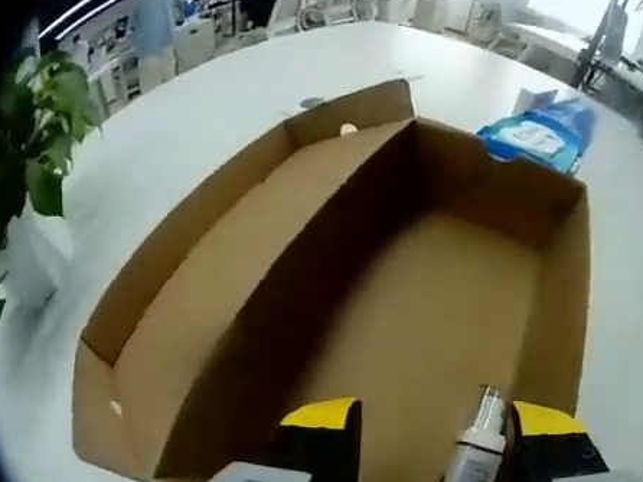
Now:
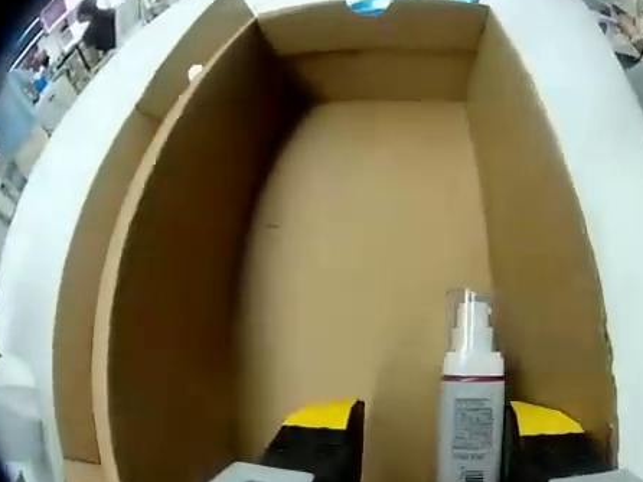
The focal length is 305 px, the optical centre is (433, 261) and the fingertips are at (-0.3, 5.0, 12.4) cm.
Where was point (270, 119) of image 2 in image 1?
[395, 203]
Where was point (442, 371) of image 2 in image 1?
[460, 437]
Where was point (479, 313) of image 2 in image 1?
[496, 406]
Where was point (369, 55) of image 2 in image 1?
[486, 187]
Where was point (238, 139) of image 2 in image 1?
[372, 213]
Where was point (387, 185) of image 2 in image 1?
[464, 296]
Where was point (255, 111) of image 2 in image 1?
[390, 194]
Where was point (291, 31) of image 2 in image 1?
[437, 143]
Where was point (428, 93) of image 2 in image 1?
[518, 233]
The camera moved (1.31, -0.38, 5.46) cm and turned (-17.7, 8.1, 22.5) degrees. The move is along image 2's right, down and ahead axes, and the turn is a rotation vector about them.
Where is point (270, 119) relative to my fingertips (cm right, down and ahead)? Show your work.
Same point in image 1: (395, 203)
Lens distortion: too large to triangulate
Depth by eye ≈ 17.6 cm
Right of the camera ≈ -11.6 cm
Down from the camera ≈ -10.1 cm
Offset = (right, down, depth) - fingertips = (-11.6, -10.1, 17.6) - (-0.3, 5.0, 12.4) = (-11.3, -15.1, 5.2) cm
Would the fingertips close on that exact spot? no
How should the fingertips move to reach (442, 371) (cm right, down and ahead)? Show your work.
Same point in image 1: (460, 437)
Lens distortion: too large to triangulate
Depth by eye ≈ 11.1 cm
Right of the camera ≈ 0.3 cm
Down from the camera ≈ 4.2 cm
Offset = (right, down, depth) - fingertips = (0.3, 4.2, 11.1) - (-0.3, 5.0, 12.4) = (0.6, -0.8, -1.3) cm
Would the fingertips close on that exact spot? yes
